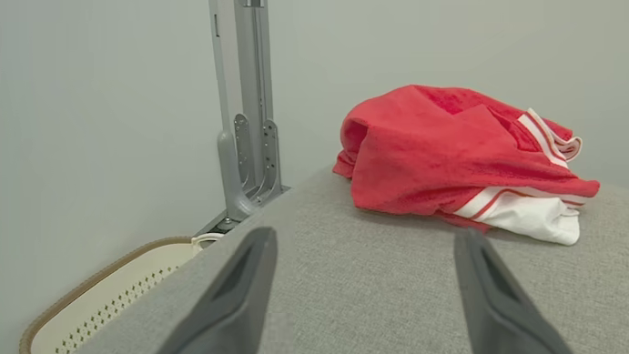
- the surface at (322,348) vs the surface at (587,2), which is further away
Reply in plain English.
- The surface at (587,2).
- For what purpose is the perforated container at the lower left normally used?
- Holding or carrying items, such as laundry.
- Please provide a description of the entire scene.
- A crumpled red garment with white trim rests on a grey, fabric-like surface in front of a pale wall. To the left, there is a cream-coloured basket with small holes and a brownish rim, with an upright metal structure behind it. Two dark gripper fingers are visible in the foreground.
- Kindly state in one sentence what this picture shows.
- The picture shows a gripper's view of a bundled red and white piece of clothing lying on a grey surface, with a perforated basket and a metal upright nearby.
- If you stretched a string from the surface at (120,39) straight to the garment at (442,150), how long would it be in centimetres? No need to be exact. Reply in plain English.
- About 46 cm apart.
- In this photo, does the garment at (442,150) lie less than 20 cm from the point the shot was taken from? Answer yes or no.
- no
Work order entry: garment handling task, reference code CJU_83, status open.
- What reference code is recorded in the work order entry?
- The recorded reference code is CJU_83.
